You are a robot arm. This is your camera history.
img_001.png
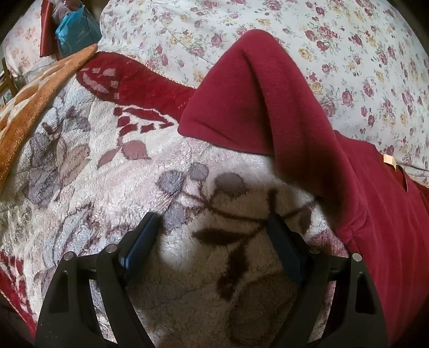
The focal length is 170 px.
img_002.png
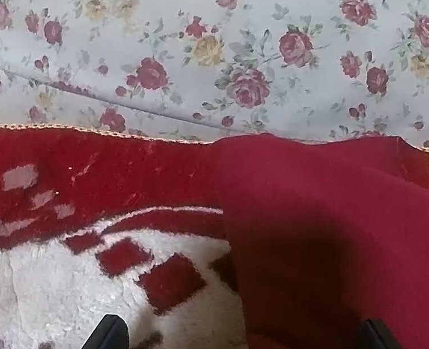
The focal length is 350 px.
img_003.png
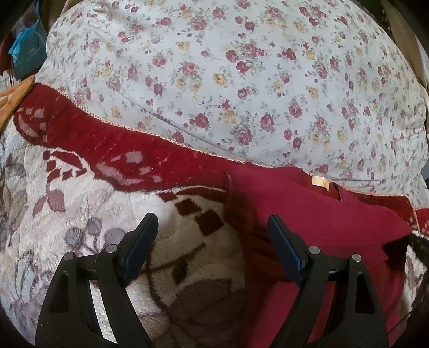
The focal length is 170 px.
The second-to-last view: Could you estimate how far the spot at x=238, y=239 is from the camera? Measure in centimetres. 14.7 centimeters.
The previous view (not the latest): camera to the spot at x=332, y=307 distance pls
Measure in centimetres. 11.7 centimeters.
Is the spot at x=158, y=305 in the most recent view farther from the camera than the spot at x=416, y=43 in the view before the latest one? No.
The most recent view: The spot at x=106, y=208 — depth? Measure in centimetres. 15.4 centimeters.
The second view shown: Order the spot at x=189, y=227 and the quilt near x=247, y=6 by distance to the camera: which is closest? The spot at x=189, y=227.
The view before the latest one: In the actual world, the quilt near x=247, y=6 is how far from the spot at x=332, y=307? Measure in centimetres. 21.6 centimeters.
